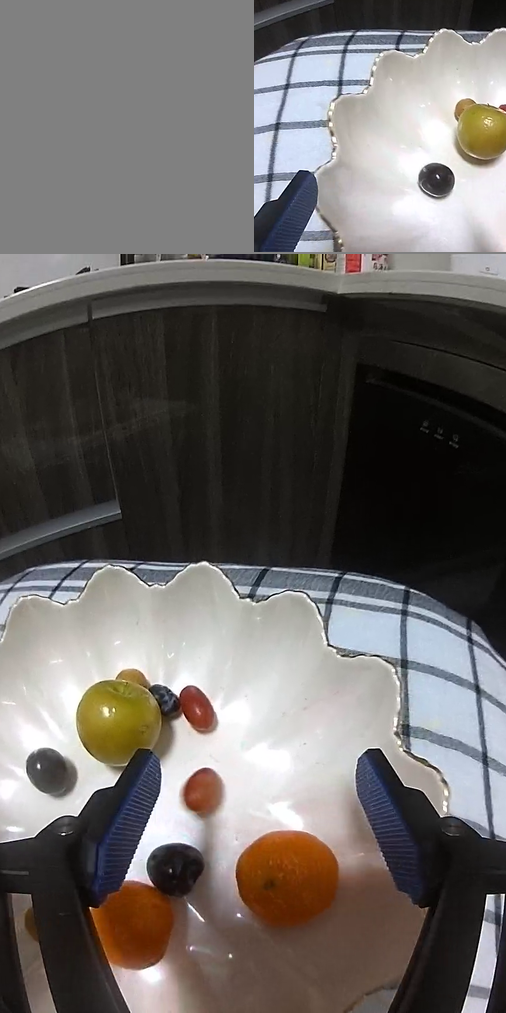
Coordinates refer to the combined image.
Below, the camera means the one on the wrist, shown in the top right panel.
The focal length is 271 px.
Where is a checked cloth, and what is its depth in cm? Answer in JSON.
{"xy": [257, 118], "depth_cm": 24.3}
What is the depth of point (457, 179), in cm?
22.0
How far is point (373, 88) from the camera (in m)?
0.21
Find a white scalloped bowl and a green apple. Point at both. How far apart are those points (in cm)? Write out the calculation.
White scalloped bowl: at (398, 74), depth ≈ 22.6 cm
Green apple: at (484, 130), depth ≈ 20.2 cm
Offset across the image ≈ 8.1 cm
Depth offset = 22.6 - 20.2 = 2.4 cm
Total distance = √(offset across the image² + depth offset²) = √(8.1² + 2.4²) = 8.4 cm
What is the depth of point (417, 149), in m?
0.23
